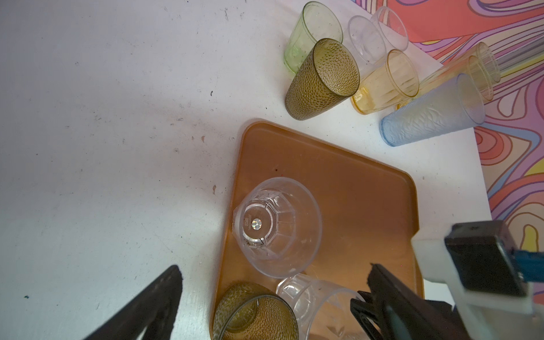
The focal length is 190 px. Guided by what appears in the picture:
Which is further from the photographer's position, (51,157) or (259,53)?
(259,53)

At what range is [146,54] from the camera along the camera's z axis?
245 mm

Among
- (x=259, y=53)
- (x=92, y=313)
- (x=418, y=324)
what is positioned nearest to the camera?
(x=418, y=324)

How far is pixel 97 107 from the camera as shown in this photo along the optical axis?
0.21 m

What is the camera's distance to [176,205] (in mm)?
227

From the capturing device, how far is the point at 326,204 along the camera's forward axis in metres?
0.31

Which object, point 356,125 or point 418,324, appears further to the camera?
point 356,125

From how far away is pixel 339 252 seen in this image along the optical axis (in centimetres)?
30.5

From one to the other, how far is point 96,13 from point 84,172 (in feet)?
0.59

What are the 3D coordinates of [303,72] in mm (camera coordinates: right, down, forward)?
(41, -117, 247)

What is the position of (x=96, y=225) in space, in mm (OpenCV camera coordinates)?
(-175, 51, 196)

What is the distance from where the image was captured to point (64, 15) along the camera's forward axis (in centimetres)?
21.7

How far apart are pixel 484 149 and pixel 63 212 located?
1015 mm

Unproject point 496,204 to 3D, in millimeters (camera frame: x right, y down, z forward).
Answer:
(694, 99, 585)

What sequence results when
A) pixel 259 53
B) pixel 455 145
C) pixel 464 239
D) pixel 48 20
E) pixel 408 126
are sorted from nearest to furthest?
pixel 464 239 < pixel 48 20 < pixel 259 53 < pixel 408 126 < pixel 455 145

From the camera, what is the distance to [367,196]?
0.35m

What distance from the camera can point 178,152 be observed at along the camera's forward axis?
239 millimetres

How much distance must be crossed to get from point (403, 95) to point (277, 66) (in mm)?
213

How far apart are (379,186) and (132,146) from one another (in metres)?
0.40

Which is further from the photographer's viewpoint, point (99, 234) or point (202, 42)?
point (202, 42)

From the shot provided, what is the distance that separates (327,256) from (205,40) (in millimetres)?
350

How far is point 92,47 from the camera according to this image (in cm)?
22.3

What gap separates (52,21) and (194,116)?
16.7 centimetres
